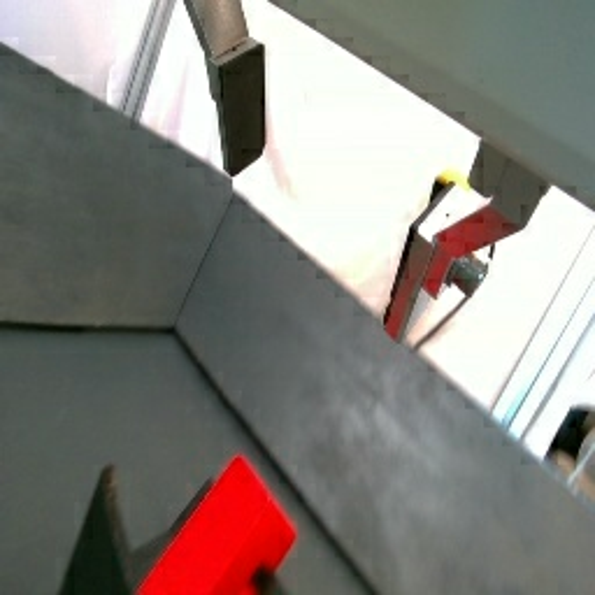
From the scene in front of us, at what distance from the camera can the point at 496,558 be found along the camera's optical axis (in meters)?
0.344

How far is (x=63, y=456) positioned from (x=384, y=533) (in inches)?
11.38

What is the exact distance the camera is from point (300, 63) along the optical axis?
706 mm

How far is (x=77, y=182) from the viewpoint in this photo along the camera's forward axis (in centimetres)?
39.5

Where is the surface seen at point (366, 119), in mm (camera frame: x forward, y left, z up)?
(650, -135, 242)

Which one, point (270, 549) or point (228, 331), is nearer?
point (270, 549)

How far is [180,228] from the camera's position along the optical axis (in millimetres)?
512

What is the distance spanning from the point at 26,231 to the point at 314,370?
1.059ft

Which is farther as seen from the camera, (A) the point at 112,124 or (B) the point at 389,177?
(B) the point at 389,177

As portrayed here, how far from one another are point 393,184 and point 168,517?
489 millimetres

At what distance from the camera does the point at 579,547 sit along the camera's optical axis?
0.348m

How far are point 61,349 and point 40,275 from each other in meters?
0.059

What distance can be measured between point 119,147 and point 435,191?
0.407m

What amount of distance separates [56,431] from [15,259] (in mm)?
140

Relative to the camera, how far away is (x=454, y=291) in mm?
536

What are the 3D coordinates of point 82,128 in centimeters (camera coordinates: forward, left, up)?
(40.6, 23.4, 14.5)

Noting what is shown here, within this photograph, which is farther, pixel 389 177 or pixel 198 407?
pixel 389 177

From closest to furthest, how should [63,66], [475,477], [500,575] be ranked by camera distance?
[500,575] → [475,477] → [63,66]

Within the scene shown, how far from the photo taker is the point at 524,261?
0.489 m

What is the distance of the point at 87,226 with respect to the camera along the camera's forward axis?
398mm

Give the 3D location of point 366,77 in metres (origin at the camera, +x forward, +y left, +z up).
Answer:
(0.653, -0.136, 0.301)

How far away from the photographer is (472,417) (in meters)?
0.416

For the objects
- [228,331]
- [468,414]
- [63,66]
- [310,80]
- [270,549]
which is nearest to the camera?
[270,549]
